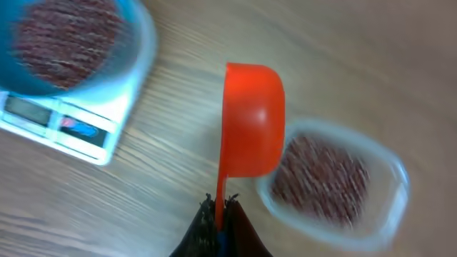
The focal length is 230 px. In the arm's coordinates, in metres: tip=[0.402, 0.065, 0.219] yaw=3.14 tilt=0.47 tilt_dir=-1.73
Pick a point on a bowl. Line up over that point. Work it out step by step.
Bowl: pixel (370, 234)
Spot straight below the gripper: (215, 157)
Gap right in the picture ~ 0.189 m
Gap up in the picture ~ -0.090 m
Picture right, in the arm's axes = (cos(yaw), sin(yaw)) = (cos(3.14), sin(3.14)) = (-1.000, 0.002)
Picture up, in the arm's axes = (-sin(yaw), cos(yaw)) = (-0.002, -1.000)
Move = gap right * picture right + gap up * picture up = 0.189 * (-1.000, 0.002) + (-0.090) * (-0.002, -1.000) = (-0.189, 0.090) m
Target = tip + move = (0.402, 0.065) + (-0.189, 0.090) = (0.213, 0.155) m
Length of the move = sqrt((-0.189)**2 + 0.090**2) = 0.209 m
Already lined up (within 0.02 m)? 0.209 >= 0.02, so no
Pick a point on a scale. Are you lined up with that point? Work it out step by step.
Scale: pixel (73, 122)
Spot straight below the gripper: (215, 157)
Gap right in the picture ~ -0.181 m
Gap up in the picture ~ 0.048 m
Picture right, in the arm's axes = (cos(yaw), sin(yaw)) = (cos(3.14), sin(3.14)) = (-1.000, 0.002)
Picture up, in the arm's axes = (-sin(yaw), cos(yaw)) = (-0.002, -1.000)
Move = gap right * picture right + gap up * picture up = -0.181 * (-1.000, 0.002) + 0.048 * (-0.002, -1.000) = (0.181, -0.048) m
Target = tip + move = (0.402, 0.065) + (0.181, -0.048) = (0.583, 0.017) m
Length of the move = sqrt(0.181**2 + (-0.048)**2) = 0.187 m
Lined up (within 0.02 m)? 0.187 >= 0.02, so no
